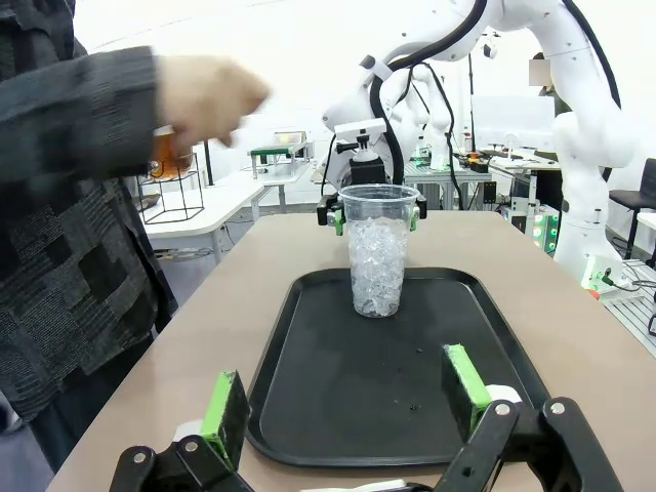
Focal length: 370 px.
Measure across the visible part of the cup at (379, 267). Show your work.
Actual span ≈ 16.0 cm
Edges: (379, 185), (379, 317)
Span in the image = 317 - 185 = 132 px
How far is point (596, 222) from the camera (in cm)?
64.5
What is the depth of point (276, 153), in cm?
227.2
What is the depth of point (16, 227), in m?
0.273
